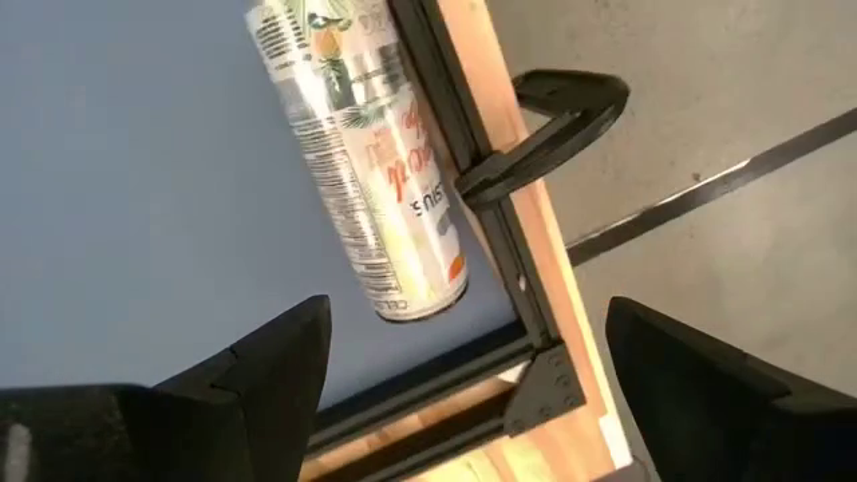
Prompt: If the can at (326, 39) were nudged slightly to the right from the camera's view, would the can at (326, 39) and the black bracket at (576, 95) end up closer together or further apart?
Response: closer together

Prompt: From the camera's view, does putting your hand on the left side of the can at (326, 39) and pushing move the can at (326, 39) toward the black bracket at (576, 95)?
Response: yes

